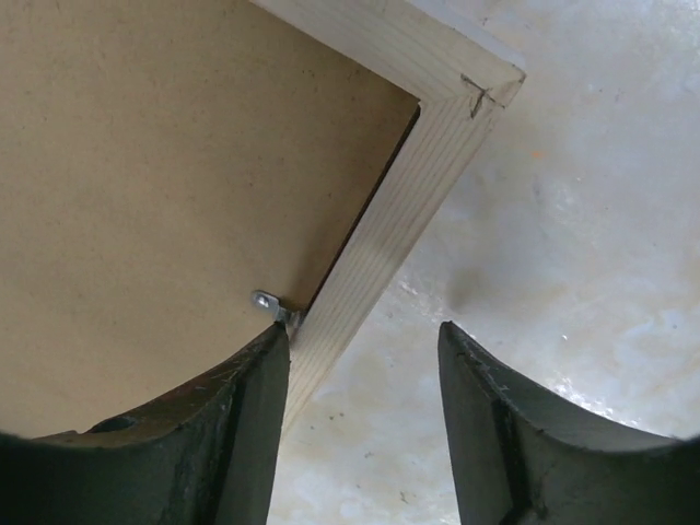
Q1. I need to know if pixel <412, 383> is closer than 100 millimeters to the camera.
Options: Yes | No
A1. No

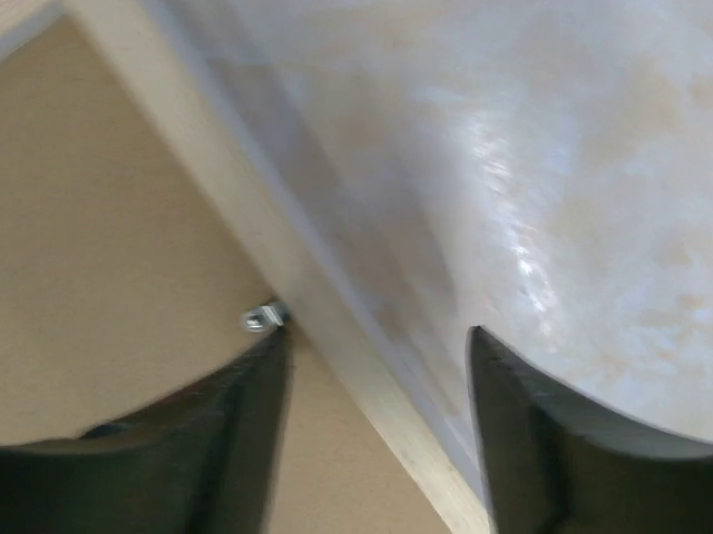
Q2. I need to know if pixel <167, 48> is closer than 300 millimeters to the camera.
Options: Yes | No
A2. Yes

